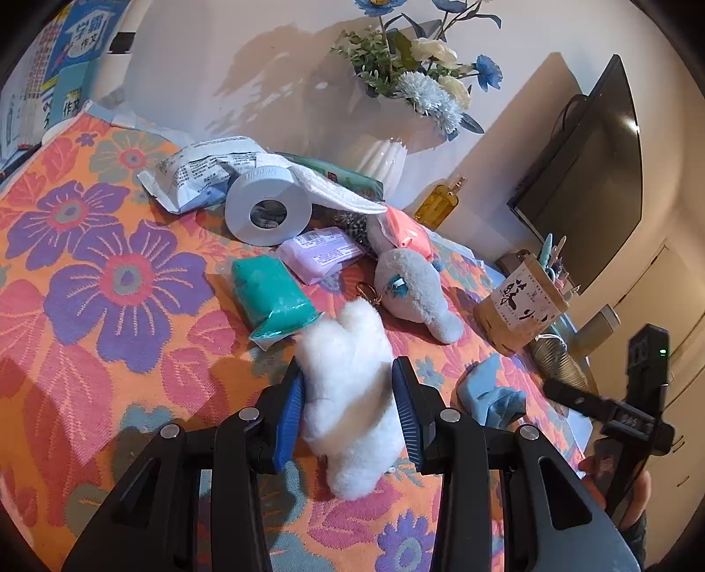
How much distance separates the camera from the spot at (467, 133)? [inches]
Its depth is about 16.5 inches.
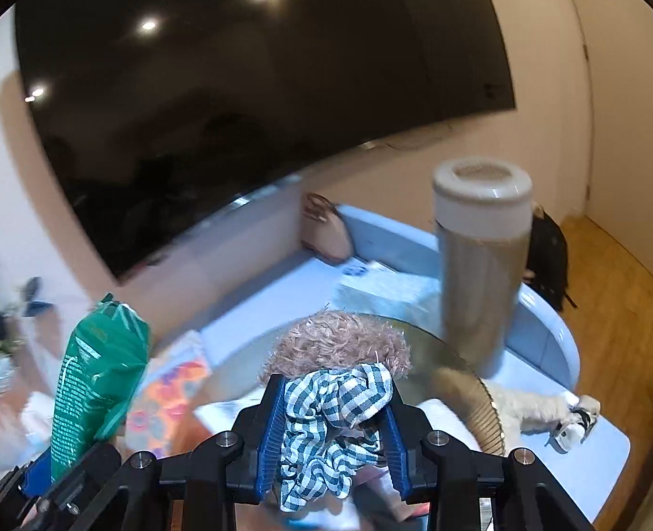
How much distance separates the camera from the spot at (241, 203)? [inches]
Its depth is about 14.1 inches.
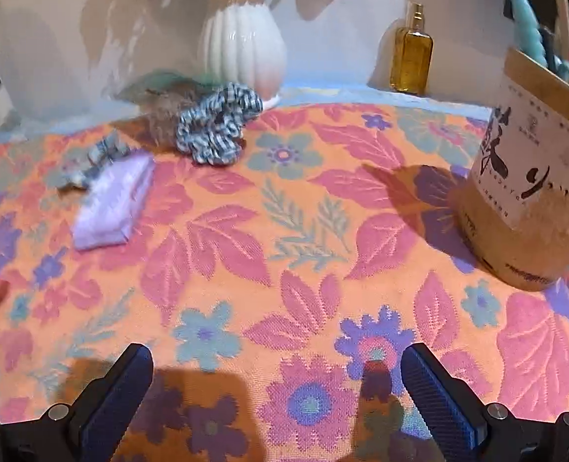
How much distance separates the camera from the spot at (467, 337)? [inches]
Its depth is about 5.0 inches.
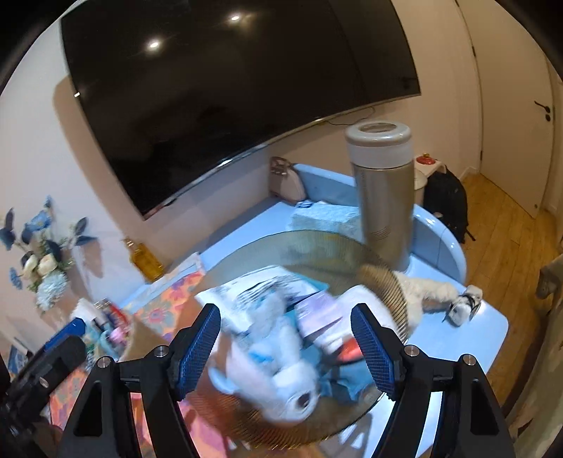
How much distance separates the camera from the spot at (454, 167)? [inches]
Its depth is about 44.6 inches.
